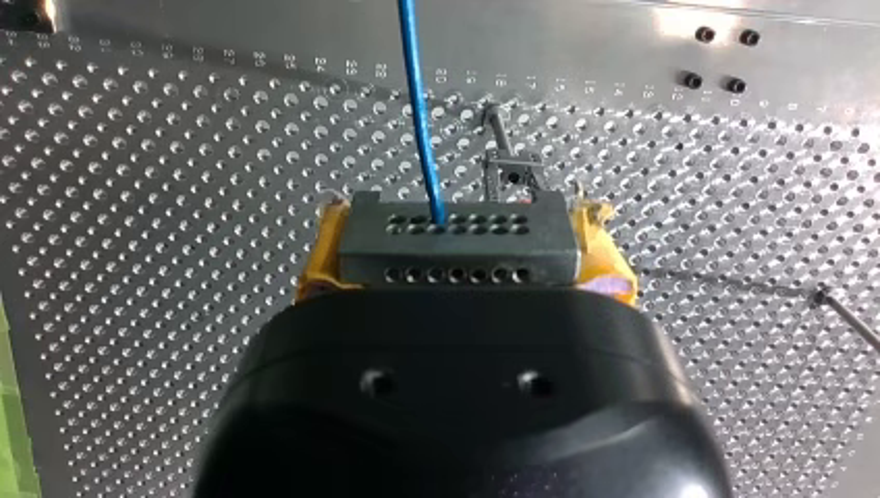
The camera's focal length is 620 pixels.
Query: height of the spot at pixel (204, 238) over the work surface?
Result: 0.0 cm
